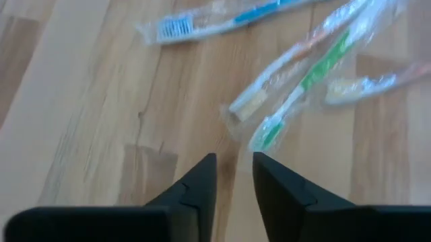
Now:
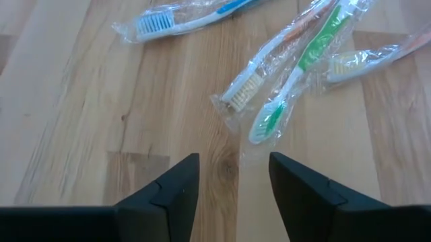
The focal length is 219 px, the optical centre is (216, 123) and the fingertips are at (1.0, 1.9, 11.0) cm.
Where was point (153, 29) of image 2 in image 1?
[173, 33]
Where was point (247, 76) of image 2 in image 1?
[253, 92]
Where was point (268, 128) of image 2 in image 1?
[265, 142]
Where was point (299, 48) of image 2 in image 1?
[304, 68]
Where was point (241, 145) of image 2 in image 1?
[240, 152]
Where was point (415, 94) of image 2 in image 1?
[399, 122]
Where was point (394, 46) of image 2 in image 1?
[393, 75]
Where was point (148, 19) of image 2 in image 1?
[169, 24]
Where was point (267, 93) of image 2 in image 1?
[269, 108]
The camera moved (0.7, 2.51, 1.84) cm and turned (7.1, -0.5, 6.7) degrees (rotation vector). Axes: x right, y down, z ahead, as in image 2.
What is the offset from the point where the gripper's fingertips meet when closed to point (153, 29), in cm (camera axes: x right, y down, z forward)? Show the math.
Match in image 1: (173, 33)
Lens distortion: small
With the camera's turn undone = (173, 33) rotated by (-7.1, 0.5, -6.7) degrees = (168, 69)
Parallax in y = 69 - 29 = 40 px
Pixels from centre = 69 - 123 = -54 px
Depth = (focal length * move down - pixels from centre * move ahead) / parallax = (219 * 2.51 - (-54) * 1.84) / 40 = (549.69 - (-99.36)) / 40 = 649.05 / 40 = 16.2 cm
Right of the camera = (x - centre x) * depth / focal length = (153 - 216) * 16.2 / 219 = -4.7 cm
Down from the camera = (y - centre y) * depth / focal length = (29 - 123) * 16.2 / 219 = -7.0 cm
Offset = (right, down, depth) - fingertips = (-4.7, -7.0, 16.2) - (1.0, 1.9, 11.0) = (-5.7, -8.9, 5.2) cm
Is that point where the fingertips would close? no
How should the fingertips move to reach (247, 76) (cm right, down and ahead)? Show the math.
Match in image 1: (253, 92)
Lens distortion: small
With the camera's turn undone = (253, 92) rotated by (-7.1, 0.5, -6.7) degrees = (252, 115)
Parallax in y = 115 - 76 = 39 px
Pixels from centre = 115 - 123 = -8 px
Depth = (focal length * move down - pixels from centre * move ahead) / parallax = (219 * 2.51 - (-8) * 1.84) / 39 = (549.69 - (-14.72)) / 39 = 564.41 / 39 = 14.5 cm
Right of the camera = (x - centre x) * depth / focal length = (247 - 216) * 14.5 / 219 = 2.1 cm
Down from the camera = (y - centre y) * depth / focal length = (76 - 123) * 14.5 / 219 = -3.1 cm
Offset = (right, down, depth) - fingertips = (2.1, -3.1, 14.5) - (1.0, 1.9, 11.0) = (1.1, -5.0, 3.5) cm
Is that point where the fingertips would close? no
